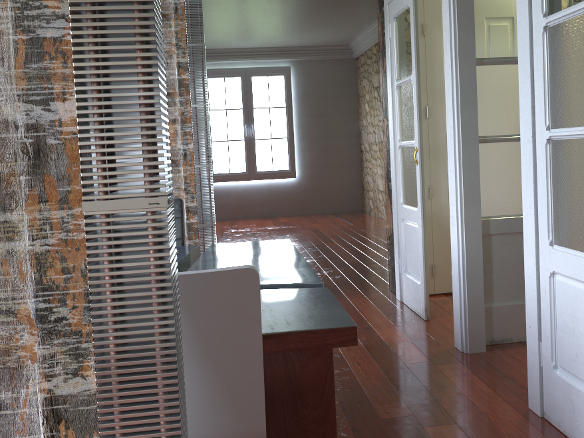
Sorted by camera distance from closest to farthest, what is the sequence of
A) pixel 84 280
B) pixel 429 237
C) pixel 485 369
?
pixel 84 280, pixel 485 369, pixel 429 237

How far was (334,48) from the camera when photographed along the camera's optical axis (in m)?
10.3

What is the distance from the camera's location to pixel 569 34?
6.83 feet

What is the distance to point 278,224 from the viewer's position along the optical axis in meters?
9.52

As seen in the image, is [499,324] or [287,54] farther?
[287,54]

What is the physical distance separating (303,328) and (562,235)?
3.89 ft

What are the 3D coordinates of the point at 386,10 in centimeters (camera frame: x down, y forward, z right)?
(-152, 419, 69)

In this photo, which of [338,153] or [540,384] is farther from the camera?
[338,153]

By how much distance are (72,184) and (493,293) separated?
2.97m

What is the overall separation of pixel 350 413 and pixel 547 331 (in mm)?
894

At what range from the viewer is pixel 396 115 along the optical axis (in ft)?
13.8

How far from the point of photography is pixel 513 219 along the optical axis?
130 inches

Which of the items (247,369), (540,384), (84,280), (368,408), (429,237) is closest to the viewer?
(84,280)

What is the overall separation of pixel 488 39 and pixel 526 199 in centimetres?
120

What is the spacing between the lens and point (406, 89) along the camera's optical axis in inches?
156

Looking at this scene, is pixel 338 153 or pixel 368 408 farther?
pixel 338 153

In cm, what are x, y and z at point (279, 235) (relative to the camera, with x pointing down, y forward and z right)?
(23, 822, -18)

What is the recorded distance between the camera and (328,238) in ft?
25.4

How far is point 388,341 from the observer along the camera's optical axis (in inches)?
139

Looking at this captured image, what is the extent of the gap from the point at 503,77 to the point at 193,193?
6.76 feet

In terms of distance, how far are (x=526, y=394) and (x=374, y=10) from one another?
621 cm

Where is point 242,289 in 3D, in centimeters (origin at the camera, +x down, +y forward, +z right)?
(15, 123, -10)

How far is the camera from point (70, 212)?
82 centimetres
